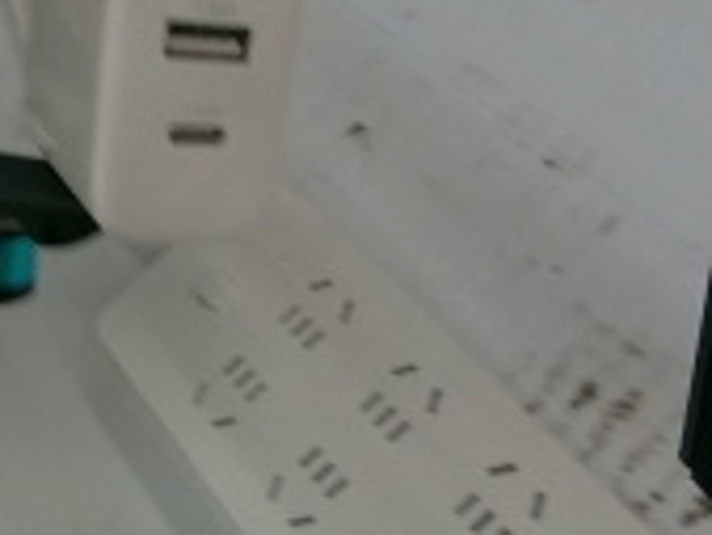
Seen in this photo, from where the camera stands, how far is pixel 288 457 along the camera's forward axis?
0.28 meters

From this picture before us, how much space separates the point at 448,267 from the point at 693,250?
0.08m

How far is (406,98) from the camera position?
365 millimetres

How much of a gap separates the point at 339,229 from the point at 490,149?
6.2 centimetres

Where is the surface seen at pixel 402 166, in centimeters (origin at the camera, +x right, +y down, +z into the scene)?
(1.6, -3.8, 35.2)

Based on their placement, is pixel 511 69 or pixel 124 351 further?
pixel 511 69

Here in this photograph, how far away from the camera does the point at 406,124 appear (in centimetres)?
36.0

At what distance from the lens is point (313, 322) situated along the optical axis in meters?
0.30

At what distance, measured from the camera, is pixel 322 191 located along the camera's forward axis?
0.35m

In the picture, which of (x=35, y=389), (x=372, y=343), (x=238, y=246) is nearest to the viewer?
(x=372, y=343)

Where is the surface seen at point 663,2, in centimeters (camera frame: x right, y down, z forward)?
(11.1, -9.8, 35.5)

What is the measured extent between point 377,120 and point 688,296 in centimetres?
13.0

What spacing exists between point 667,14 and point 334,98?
12.5 centimetres

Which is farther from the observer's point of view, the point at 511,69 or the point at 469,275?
the point at 511,69

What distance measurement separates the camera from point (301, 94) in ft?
1.24

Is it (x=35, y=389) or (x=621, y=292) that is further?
(x=35, y=389)

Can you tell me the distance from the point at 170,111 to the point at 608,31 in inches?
10.41

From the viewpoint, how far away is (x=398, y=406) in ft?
0.93

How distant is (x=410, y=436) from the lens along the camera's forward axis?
0.28 m

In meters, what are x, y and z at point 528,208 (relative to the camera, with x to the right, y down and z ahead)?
(0.059, -0.021, 0.332)

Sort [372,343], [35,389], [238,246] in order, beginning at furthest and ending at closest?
[35,389]
[238,246]
[372,343]

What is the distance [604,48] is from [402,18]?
0.08 m

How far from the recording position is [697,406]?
0.367ft
